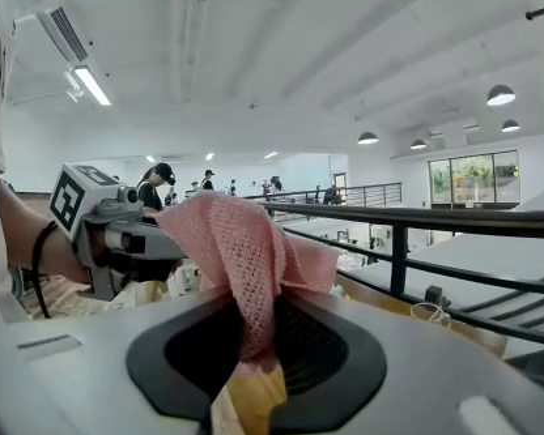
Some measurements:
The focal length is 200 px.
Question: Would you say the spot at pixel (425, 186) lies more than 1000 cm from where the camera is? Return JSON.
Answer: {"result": false}

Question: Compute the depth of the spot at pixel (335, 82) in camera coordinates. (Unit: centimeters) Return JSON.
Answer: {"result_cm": 397.9}

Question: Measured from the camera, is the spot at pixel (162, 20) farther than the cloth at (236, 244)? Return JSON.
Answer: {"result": true}

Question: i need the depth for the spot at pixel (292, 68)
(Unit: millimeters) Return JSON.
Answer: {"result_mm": 3452}

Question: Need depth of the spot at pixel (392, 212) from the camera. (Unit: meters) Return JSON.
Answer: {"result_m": 0.848}

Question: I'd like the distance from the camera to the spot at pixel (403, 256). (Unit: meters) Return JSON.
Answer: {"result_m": 0.829}

